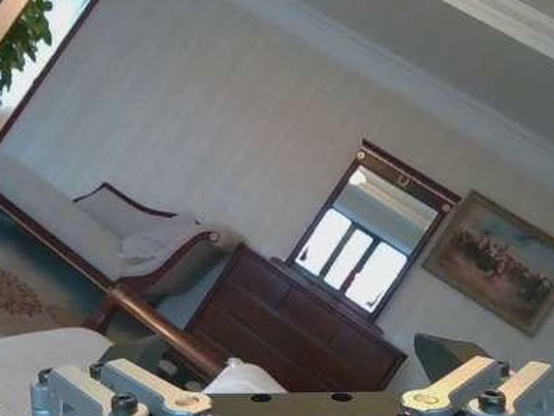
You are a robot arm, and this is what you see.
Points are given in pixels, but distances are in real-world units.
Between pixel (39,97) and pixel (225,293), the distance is 2.19 m.
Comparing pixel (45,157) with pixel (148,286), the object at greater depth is pixel (45,157).
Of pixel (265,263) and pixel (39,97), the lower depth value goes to pixel (265,263).
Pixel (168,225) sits 3.56 m from the camera.
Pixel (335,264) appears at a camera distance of 3.64 m.
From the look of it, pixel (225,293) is 3.26 m from the camera.
